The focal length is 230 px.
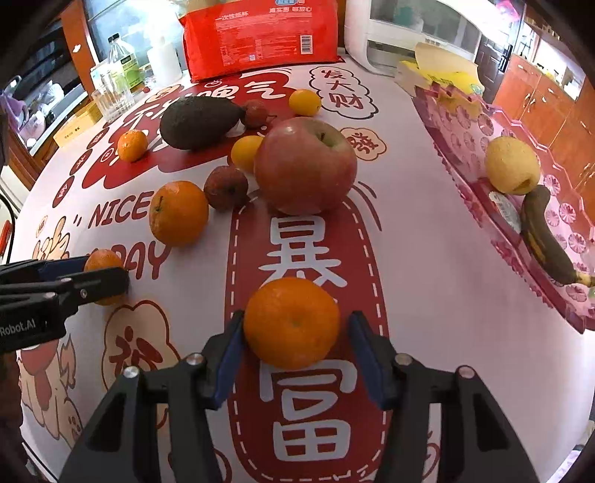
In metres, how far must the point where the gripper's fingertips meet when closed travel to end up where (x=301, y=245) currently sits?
0.05

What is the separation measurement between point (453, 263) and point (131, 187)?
30.1cm

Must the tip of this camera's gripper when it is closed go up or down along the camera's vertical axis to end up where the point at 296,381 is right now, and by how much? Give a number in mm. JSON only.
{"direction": "down", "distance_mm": 33}

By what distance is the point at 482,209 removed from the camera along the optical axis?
84 millimetres

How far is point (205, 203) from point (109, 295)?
0.09 metres

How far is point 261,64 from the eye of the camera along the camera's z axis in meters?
0.29

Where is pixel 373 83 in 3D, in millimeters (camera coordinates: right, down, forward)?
(124, -282, 278)

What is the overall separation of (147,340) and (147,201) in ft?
0.41

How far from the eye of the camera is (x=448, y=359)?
0.365 feet

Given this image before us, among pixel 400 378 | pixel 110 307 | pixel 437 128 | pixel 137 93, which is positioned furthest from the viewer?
pixel 137 93

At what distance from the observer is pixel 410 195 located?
16.8 centimetres

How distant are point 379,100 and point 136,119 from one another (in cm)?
38.8

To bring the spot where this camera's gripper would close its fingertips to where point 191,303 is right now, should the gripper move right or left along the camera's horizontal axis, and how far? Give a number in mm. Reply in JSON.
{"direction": "left", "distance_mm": 69}

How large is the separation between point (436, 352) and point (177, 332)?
16.3 cm

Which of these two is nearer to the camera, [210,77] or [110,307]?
[110,307]

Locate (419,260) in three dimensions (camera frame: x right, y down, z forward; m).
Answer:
(0.084, 0.003, 0.142)

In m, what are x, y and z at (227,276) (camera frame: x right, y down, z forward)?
(-0.045, 0.013, 0.139)

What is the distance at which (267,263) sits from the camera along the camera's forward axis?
0.14 m

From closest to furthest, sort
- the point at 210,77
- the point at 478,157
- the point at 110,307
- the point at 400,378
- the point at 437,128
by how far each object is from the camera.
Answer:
1. the point at 400,378
2. the point at 437,128
3. the point at 110,307
4. the point at 478,157
5. the point at 210,77

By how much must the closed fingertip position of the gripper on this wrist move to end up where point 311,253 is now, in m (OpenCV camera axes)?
(0.007, -0.038, 0.016)

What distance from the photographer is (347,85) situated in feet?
0.88

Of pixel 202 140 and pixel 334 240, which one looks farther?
pixel 202 140

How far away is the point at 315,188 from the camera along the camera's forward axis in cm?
12.2

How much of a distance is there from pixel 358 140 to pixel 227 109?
13.1 cm

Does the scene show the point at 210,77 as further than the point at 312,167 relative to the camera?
Yes

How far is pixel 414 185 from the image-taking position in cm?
17.2

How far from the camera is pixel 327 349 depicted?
0.329 ft
